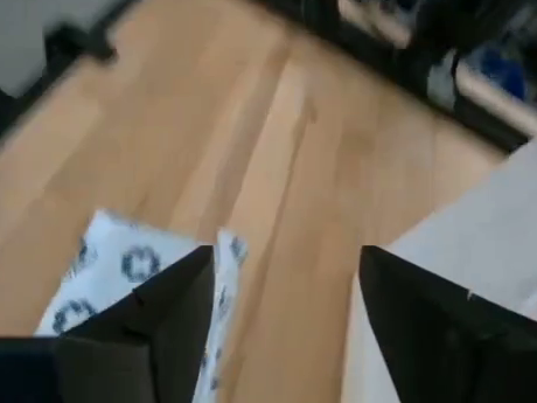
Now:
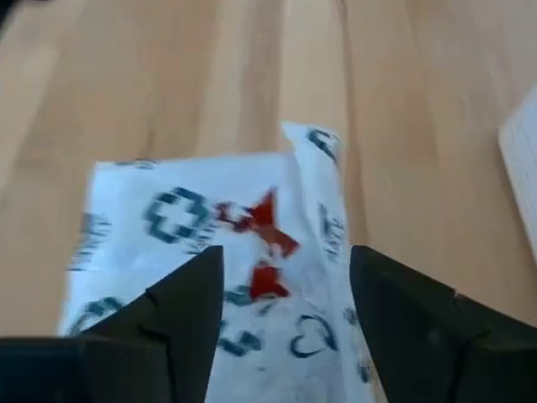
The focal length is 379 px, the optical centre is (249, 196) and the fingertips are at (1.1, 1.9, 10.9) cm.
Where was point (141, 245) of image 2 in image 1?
[113, 276]
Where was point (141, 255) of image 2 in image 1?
[111, 282]
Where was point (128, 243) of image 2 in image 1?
[105, 273]
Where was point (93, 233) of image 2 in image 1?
[83, 259]
